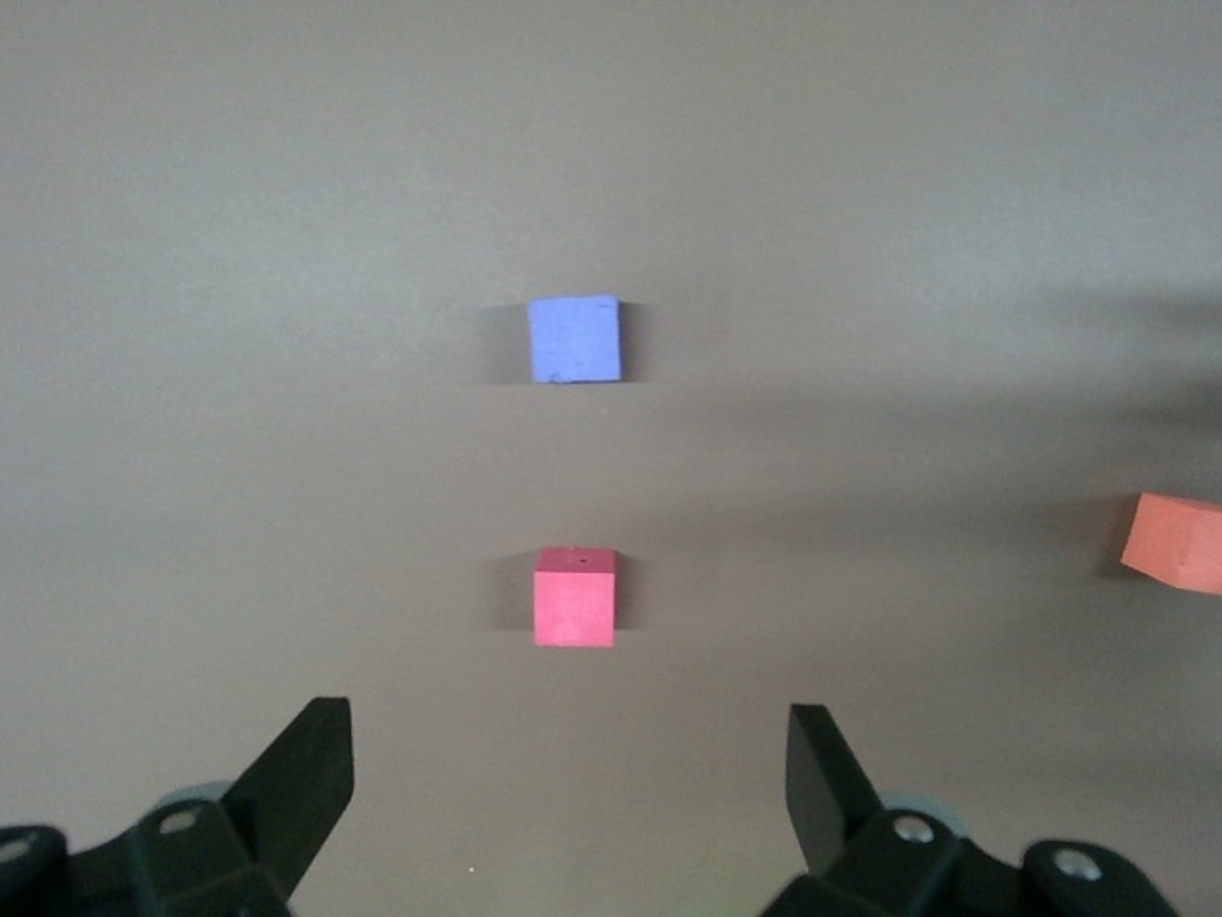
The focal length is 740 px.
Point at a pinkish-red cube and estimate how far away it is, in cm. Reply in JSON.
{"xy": [575, 598], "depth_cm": 55.5}
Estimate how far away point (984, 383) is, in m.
0.59
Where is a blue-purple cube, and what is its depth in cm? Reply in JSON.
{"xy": [575, 342], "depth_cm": 52.2}
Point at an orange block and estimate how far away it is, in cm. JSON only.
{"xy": [1169, 541], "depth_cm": 57.4}
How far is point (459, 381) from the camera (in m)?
0.58
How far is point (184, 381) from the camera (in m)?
0.58
